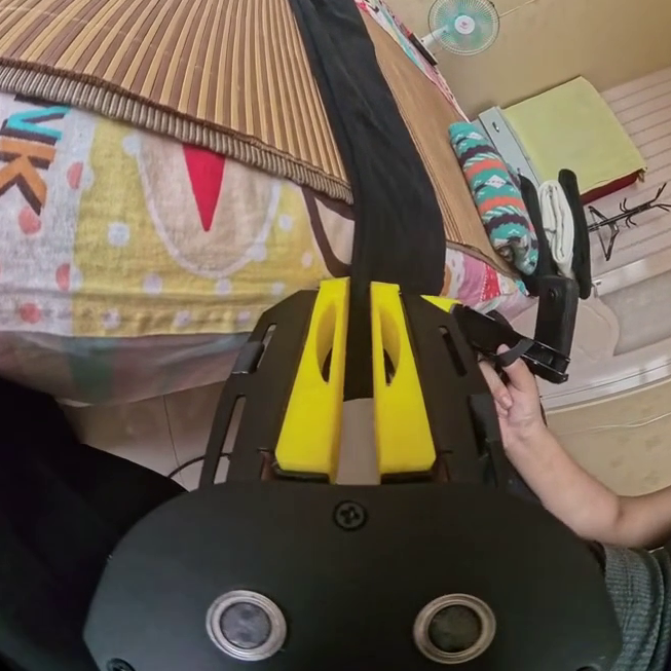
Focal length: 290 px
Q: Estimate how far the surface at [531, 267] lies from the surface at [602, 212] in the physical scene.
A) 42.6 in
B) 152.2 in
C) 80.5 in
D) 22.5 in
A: C
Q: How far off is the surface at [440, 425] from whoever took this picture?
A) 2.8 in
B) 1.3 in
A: A
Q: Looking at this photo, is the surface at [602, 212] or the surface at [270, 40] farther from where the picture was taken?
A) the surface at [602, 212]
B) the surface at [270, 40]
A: A
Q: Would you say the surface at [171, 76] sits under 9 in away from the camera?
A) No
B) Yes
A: B
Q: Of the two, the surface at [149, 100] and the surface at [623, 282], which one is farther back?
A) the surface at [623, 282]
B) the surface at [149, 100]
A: A
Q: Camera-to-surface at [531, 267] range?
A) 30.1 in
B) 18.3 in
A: A
